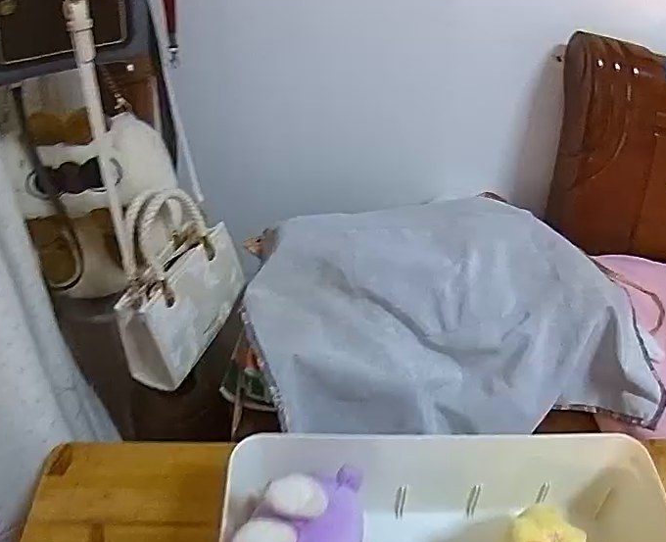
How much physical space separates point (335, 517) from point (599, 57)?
886 mm

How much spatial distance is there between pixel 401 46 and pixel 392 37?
0.068 ft

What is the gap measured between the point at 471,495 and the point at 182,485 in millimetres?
227

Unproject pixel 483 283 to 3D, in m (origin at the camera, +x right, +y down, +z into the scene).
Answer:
(0.198, 0.011, 0.783)

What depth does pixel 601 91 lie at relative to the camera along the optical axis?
92.6 cm

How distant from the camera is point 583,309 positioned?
745mm

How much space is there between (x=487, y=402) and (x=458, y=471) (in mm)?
329

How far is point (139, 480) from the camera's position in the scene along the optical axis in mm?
453

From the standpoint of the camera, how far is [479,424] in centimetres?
71.1

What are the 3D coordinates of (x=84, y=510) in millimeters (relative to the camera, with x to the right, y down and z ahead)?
(-201, 188, 429)

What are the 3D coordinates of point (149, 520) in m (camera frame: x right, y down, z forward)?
(-0.140, 0.188, 0.417)

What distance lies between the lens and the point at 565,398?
0.735 m

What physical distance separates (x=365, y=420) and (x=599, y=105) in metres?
0.673

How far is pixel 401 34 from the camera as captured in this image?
965mm

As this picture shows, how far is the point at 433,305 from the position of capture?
776 millimetres

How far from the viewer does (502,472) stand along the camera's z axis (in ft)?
1.341

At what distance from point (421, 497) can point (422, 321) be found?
0.368 m

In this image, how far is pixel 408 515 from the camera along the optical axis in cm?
41.9
